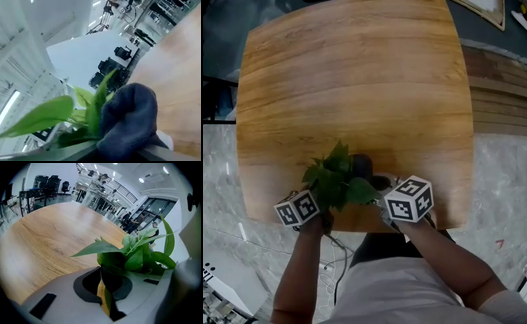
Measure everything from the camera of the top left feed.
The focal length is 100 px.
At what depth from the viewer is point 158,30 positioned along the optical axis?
166.4cm

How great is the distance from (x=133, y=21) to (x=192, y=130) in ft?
6.55

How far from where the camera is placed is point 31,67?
9.205ft

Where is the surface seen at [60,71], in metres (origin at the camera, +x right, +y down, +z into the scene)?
(-1.461, -0.326, 3.648)

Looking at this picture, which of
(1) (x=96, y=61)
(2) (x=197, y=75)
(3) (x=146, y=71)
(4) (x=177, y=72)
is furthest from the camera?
(1) (x=96, y=61)

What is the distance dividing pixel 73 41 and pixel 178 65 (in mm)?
5115

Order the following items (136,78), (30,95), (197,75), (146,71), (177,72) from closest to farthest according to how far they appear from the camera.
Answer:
1. (197,75)
2. (177,72)
3. (146,71)
4. (136,78)
5. (30,95)

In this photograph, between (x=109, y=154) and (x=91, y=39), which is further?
(x=91, y=39)

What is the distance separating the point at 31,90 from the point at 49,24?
16.947 feet

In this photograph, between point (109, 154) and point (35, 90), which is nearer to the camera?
point (109, 154)

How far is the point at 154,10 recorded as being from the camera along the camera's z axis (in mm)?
1090

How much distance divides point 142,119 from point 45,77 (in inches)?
159.36

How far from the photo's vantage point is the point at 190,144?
10.2 centimetres

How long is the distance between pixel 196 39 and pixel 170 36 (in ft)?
1.05

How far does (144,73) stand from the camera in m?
0.59

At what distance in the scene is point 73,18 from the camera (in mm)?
7879

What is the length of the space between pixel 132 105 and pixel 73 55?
4.46 metres

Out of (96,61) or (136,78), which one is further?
(96,61)

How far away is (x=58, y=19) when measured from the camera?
6637 millimetres

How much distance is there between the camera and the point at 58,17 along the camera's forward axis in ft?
21.07

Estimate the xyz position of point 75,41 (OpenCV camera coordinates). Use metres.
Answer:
(-1.255, -1.922, 4.803)

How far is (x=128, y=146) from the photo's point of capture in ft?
0.22

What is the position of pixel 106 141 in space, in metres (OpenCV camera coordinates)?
(0.004, 0.050, 0.074)
